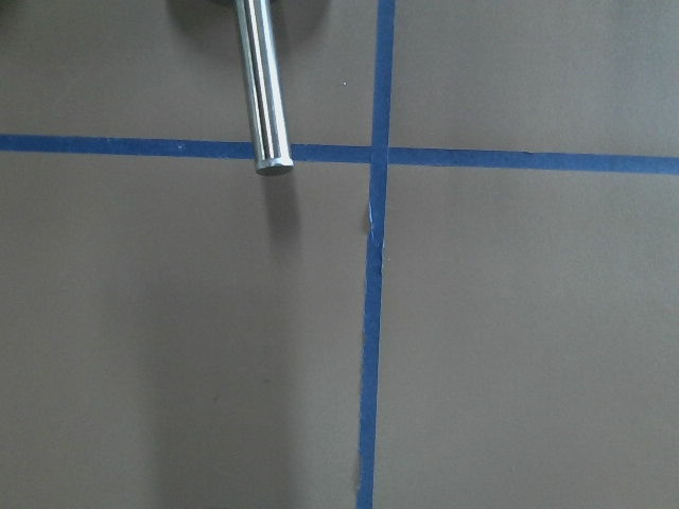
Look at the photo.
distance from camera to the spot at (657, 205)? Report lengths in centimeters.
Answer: Around 29.0 cm.
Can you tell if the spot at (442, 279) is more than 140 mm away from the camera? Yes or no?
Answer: yes
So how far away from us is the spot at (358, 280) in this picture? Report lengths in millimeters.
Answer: Close to 294 mm.
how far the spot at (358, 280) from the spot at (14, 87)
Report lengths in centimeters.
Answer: 23.5 cm
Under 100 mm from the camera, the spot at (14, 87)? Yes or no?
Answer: no
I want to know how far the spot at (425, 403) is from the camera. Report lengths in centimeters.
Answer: It's roughly 29.7 cm from the lens.
